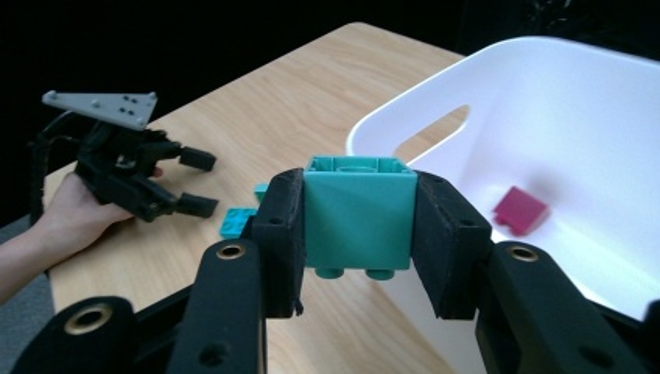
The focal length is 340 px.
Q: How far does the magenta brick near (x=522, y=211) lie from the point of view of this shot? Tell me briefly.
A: 284 mm from the camera.
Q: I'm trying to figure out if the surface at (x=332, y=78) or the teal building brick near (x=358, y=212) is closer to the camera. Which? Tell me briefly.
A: Looks like the teal building brick near (x=358, y=212).
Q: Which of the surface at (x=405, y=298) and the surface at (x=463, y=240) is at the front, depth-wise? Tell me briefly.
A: The surface at (x=463, y=240), I think.
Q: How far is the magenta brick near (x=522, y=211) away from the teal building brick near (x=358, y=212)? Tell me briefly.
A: Around 242 mm.
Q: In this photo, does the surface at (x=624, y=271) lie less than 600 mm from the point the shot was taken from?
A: Yep.
